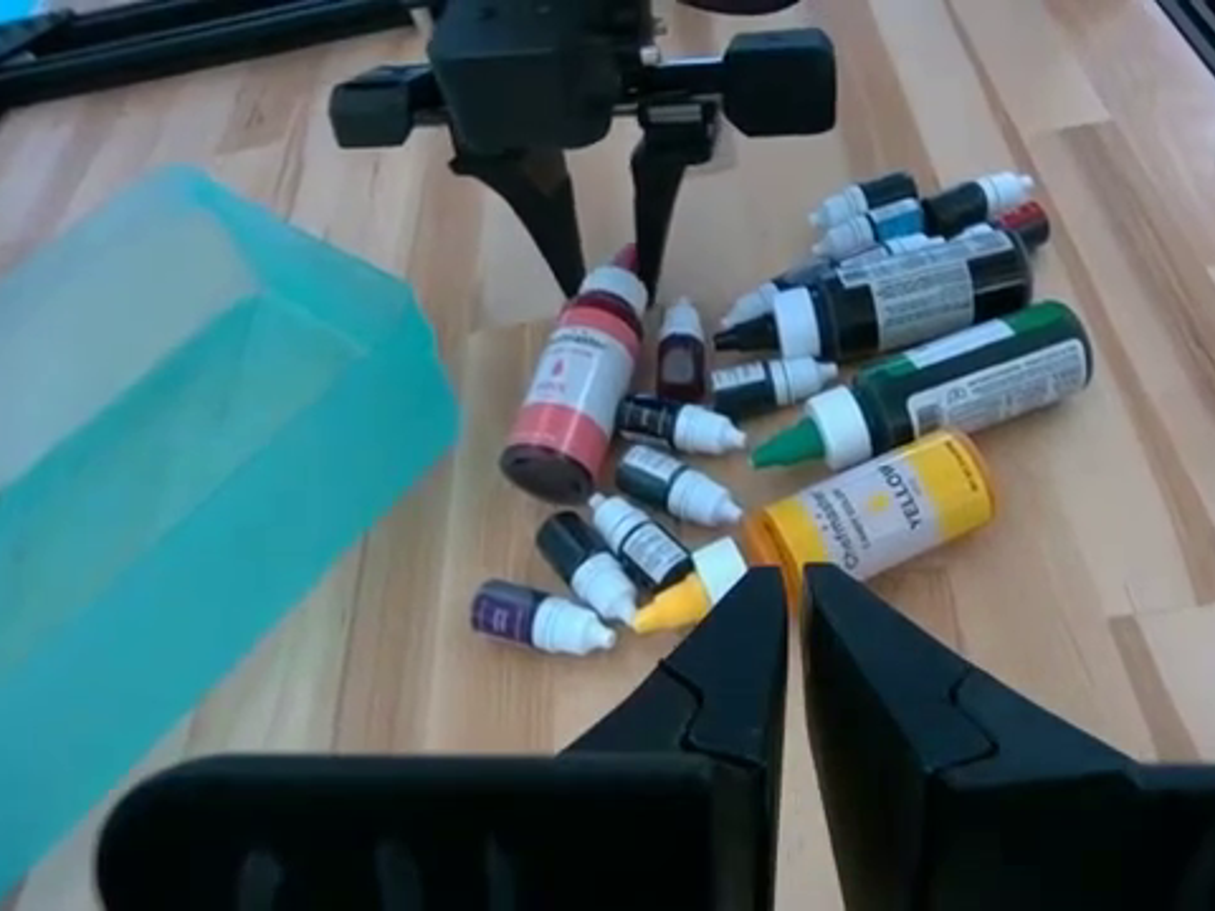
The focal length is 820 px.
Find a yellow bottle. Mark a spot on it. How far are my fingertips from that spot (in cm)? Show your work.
Where the fingertips would meet: at (797, 606), depth ≈ 11.0 cm
Yellow bottle: at (899, 504), depth ≈ 25.2 cm
Ahead = object depth - fingertip depth = 25.2 - 11.0 = 14.2 cm
Right of the fingertips ≈ 4.4 cm
Down from the fingertips ≈ -0.6 cm
Distance = sqrt(ahead^2 + right^2 + down^2) = sqrt(14.2^2 + 4.4^2 + (-0.6)^2) = 14.9 cm
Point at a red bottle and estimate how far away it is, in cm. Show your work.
Pixel: (555, 451)
Edges: (543, 357), (629, 386)
Span in the image = sqrt((629 - 543)^2 + (386 - 357)^2) = 91 px
True span ≈ 3.4 cm
Distance from the camera = focal length * true span / span in the image = 820 * 3.4 / 91 = 30.6 cm
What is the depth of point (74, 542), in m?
0.34
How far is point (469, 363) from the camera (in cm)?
35.7
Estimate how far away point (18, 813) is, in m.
0.25
